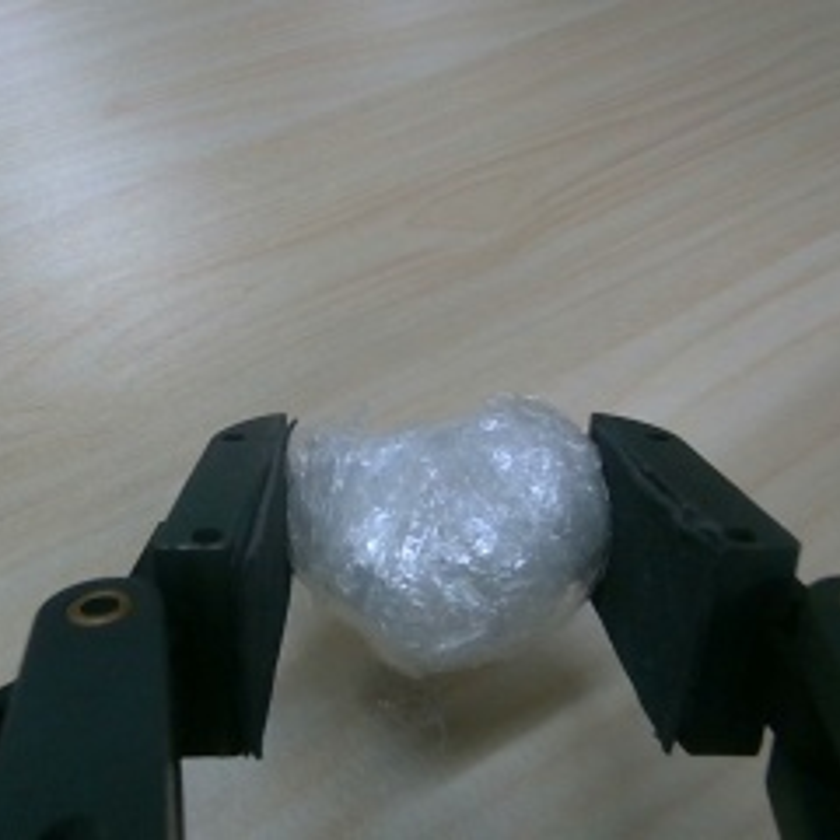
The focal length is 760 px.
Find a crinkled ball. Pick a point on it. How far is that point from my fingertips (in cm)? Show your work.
Where the fingertips would meet: at (443, 470), depth ≈ 11.4 cm
Crinkled ball: at (453, 512), depth ≈ 8.3 cm
Ahead = object depth - fingertip depth = 8.3 - 11.4 = -3.1 cm
Right of the fingertips ≈ -0.1 cm
Down from the fingertips ≈ 0.3 cm
Total distance = sqrt(ahead^2 + right^2 + down^2) = sqrt((-3.1)^2 + (-0.1)^2 + 0.3^2) = 3.1 cm
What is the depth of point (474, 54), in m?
0.22
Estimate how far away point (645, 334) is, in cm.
15.9
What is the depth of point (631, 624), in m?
0.08
